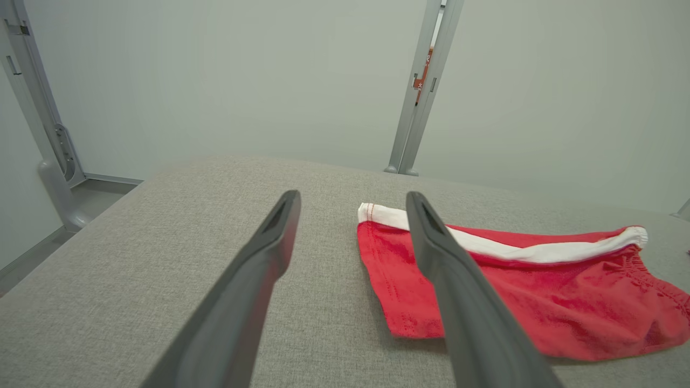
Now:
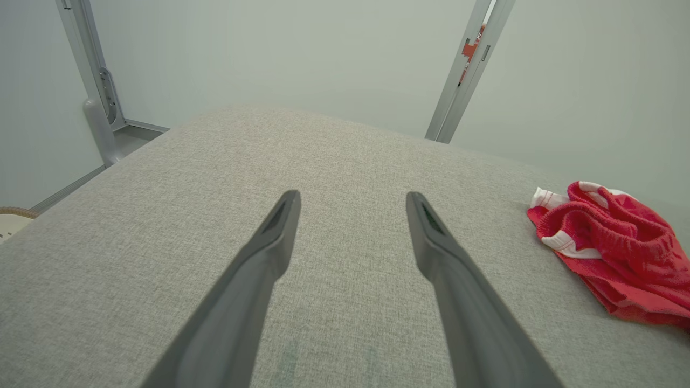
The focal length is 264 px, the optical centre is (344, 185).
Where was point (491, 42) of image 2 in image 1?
[437, 75]
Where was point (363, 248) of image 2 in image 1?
[323, 302]
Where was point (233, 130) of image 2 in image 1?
[192, 188]
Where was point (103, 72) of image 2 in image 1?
[59, 128]
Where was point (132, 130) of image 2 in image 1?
[92, 183]
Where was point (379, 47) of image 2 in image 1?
[335, 87]
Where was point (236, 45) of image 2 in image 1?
[195, 93]
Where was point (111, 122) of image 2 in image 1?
[69, 178]
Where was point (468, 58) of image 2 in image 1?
[418, 90]
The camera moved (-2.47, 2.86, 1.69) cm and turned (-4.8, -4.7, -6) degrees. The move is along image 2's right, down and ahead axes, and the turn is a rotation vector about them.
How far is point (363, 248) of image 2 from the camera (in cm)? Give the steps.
Same point in image 1: (323, 302)
Lens distortion: small
Corrected for the turn = (323, 302) rotated by (4.8, 4.7, 6) degrees = (334, 274)
Disparity in x = 334 − 363 = -29 px
Pixels from centre = 334 − 344 = -10 px
Depth = (focal length × move right − pixels from centre × move ahead) / disparity = (264 × (-2.47) − (-10) × 1.69) / (-29) = (-652.08 − (-16.9)) / (-29) = -635.18 / (-29) = 21.9 cm
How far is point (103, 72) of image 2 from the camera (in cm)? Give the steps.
Same point in image 1: (59, 128)
Lens distortion: too large to triangulate
Depth by eye ≈ 77.6 cm
